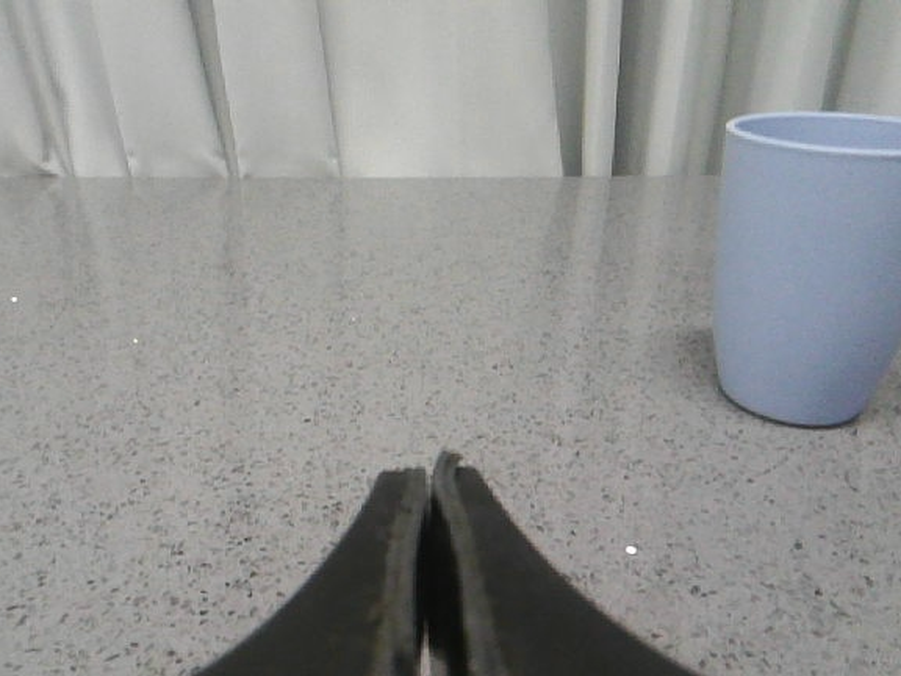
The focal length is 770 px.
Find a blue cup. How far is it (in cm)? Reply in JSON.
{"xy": [820, 274], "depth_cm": 25.8}
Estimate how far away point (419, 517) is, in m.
0.103
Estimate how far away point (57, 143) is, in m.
0.670
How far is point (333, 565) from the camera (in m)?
0.087
